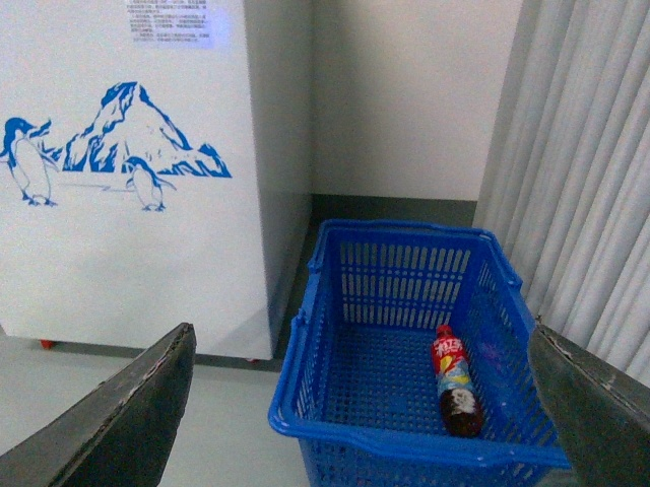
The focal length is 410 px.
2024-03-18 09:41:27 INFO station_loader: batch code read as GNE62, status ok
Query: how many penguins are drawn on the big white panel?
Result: two penguins
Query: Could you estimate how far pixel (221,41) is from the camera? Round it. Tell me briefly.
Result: The camera is 46 cm from pixel (221,41).
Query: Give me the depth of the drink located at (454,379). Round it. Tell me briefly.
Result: Estimated at 68 cm.
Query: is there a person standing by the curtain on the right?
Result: no, nobody's there
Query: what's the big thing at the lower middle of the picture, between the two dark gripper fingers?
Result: it's a blue plastic crate with slotted sides.
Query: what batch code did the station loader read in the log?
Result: GNE62
